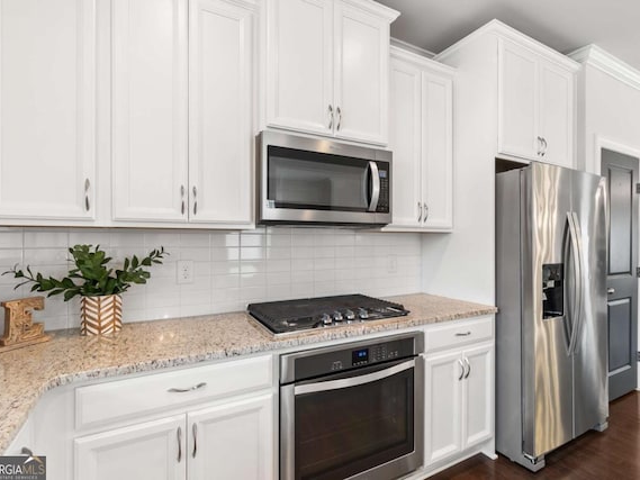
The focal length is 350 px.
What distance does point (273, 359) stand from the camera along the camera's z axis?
1462mm

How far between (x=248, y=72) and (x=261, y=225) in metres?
0.74

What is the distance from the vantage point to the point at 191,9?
160cm

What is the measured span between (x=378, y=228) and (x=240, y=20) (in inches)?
50.9

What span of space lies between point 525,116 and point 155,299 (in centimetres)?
252

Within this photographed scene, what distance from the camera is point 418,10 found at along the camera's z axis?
224cm

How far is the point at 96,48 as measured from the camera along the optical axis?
1.45 metres

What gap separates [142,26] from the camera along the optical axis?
4.97ft

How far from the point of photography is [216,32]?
5.42ft

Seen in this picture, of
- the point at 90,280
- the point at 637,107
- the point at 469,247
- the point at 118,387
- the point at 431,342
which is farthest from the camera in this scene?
the point at 637,107

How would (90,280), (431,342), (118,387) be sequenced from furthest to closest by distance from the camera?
(431,342), (90,280), (118,387)

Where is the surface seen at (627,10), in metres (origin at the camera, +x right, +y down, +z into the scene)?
(2.00, -1.49, 2.20)

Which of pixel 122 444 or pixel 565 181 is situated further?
pixel 565 181

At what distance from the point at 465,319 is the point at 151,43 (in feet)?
6.85

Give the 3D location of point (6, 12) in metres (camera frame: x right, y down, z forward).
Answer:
(-1.13, -0.82, 1.31)

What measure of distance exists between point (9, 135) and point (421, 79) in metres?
2.13

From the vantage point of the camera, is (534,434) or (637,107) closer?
(534,434)

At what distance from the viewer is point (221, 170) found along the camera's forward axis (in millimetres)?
1675

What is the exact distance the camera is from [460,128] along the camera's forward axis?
2376mm

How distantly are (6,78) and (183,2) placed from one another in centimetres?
75

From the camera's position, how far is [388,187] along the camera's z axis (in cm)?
196

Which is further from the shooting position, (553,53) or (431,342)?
(553,53)

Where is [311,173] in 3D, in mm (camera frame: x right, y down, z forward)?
(-43, -337, 1786)
